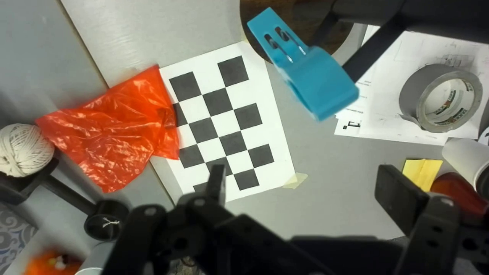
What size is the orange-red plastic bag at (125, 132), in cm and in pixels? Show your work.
True span ≈ 18.3 cm
Endpoints: (70, 157), (174, 110)
Span in pixels = √((174 - 70)² + (157 - 110)²) = 114 px
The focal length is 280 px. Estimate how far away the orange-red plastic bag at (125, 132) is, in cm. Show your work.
Depth = focal length · true span / span in pixels = 280 · 18.3 / 114 = 44.9 cm
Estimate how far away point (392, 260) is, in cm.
8.6
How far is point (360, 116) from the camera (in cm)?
48.7
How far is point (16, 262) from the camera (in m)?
0.561
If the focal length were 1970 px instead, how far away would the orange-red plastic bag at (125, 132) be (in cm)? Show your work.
Depth = focal length · true span / span in pixels = 1970 · 18.3 / 114 = 316.2 cm
